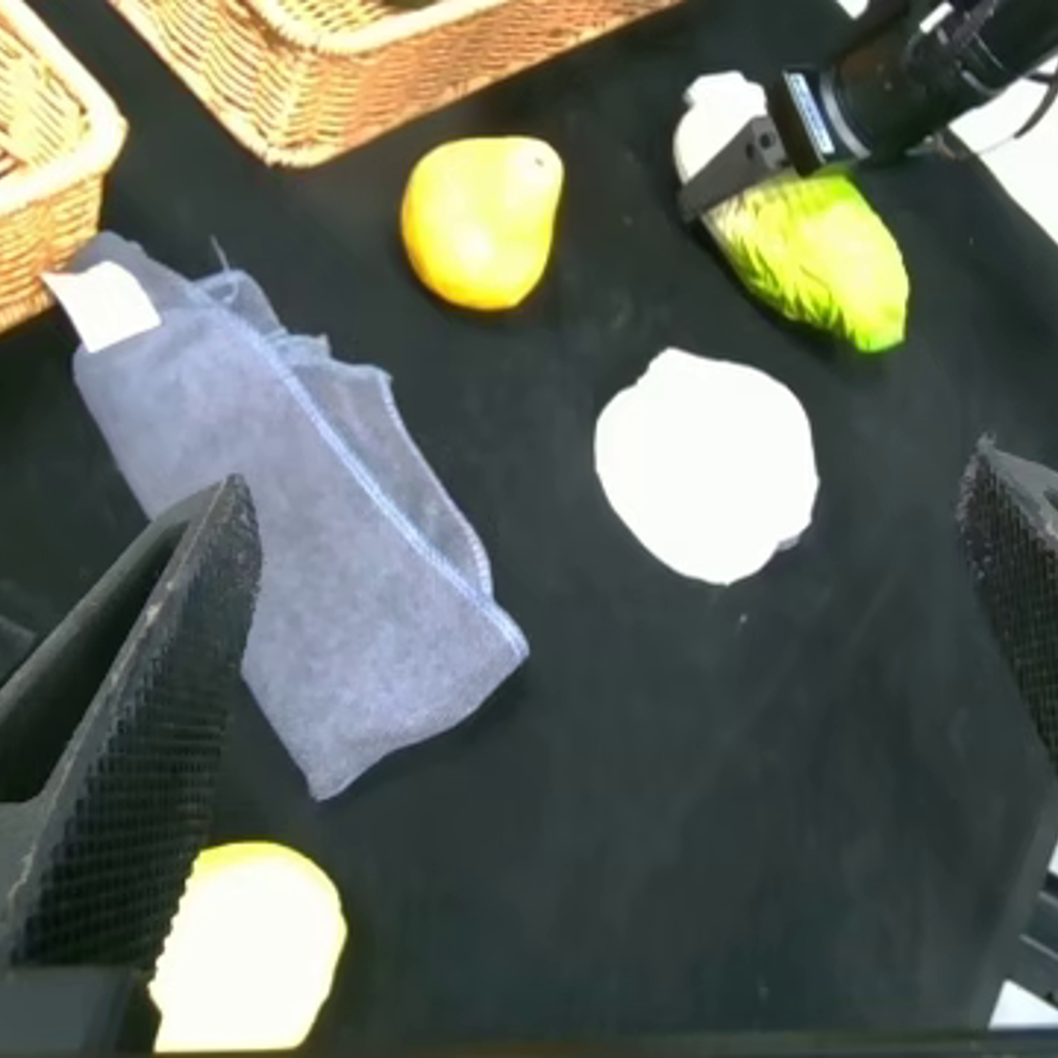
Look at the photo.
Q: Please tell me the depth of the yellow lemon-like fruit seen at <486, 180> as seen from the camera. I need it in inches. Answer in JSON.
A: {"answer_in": 15.7}
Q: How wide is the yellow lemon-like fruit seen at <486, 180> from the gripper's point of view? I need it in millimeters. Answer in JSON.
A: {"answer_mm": 65}
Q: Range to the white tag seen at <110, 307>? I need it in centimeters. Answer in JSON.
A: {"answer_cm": 32.1}
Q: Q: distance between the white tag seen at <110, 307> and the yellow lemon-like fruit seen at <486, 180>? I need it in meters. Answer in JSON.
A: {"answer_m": 0.162}
